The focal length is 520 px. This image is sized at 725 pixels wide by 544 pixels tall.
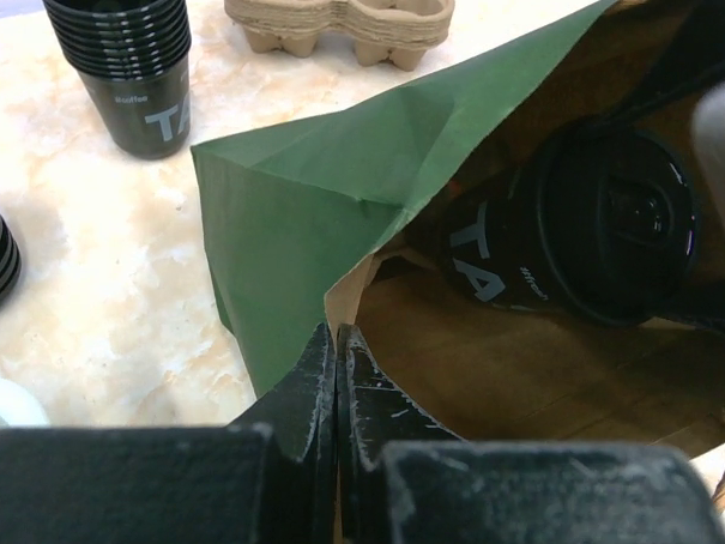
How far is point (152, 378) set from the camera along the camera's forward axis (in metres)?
0.33

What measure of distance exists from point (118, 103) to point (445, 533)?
1.316ft

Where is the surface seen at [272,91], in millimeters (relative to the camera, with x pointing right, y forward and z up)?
(-87, 492, 173)

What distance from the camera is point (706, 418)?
18.0 cm

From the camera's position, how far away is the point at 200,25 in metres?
0.53

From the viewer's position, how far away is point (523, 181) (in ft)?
0.70

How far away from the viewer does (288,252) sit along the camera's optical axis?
6.62 inches

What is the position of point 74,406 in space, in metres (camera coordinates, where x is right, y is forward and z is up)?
(-0.179, 0.312, -0.084)

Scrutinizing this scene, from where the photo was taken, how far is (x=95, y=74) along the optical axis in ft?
1.11

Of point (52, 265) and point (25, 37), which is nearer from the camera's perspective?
point (52, 265)

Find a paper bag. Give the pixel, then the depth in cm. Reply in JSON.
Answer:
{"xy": [301, 189], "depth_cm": 15.6}

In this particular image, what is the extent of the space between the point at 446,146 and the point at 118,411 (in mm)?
281

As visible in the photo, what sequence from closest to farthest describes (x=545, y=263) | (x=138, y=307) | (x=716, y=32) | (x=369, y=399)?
1. (x=369, y=399)
2. (x=716, y=32)
3. (x=545, y=263)
4. (x=138, y=307)

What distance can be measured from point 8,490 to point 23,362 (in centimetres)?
35.5

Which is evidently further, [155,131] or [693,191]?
[155,131]

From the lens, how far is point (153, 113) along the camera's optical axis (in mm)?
377

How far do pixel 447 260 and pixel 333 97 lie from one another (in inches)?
11.23

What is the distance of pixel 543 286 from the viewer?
0.21 meters
